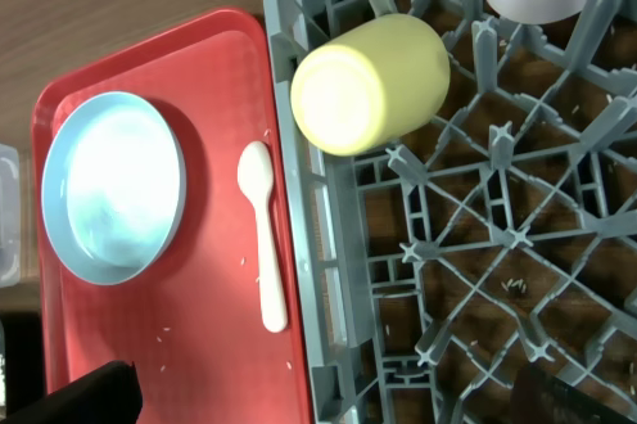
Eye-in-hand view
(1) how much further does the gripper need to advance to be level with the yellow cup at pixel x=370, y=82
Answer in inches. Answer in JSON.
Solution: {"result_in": 5.5}
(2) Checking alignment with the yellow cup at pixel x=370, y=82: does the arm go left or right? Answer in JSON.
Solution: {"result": "right"}
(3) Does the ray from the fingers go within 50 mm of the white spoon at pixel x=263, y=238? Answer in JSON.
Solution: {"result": false}
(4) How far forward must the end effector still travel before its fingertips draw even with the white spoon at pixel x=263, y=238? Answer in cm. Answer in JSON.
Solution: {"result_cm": 23.7}
